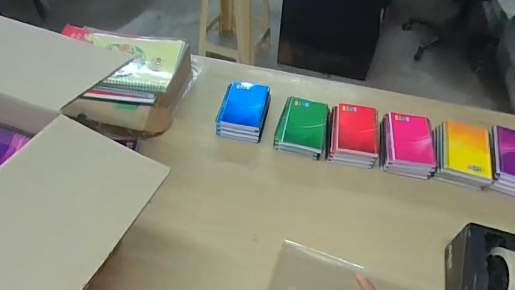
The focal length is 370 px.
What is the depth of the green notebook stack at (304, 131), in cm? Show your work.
Edge pixels: (310, 100), (297, 153)
Actual size: about 11.5 cm
Apparent size = sqrt((310 - 297)^2 + (153 - 100)^2) = 55 px
Depth = focal length * actual size / apparent size = 370 * 11.5 / 55 = 77.4 cm
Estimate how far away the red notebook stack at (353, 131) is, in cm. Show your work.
Edge pixels: (353, 104), (353, 165)
Actual size: about 12.8 cm
Apparent size = 165 - 104 = 61 px
Depth = focal length * actual size / apparent size = 370 * 12.8 / 61 = 77.6 cm
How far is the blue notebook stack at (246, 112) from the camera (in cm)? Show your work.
Edge pixels: (247, 82), (236, 139)
Actual size: about 12.8 cm
Apparent size = sqrt((247 - 236)^2 + (139 - 82)^2) = 58 px
Depth = focal length * actual size / apparent size = 370 * 12.8 / 58 = 81.7 cm
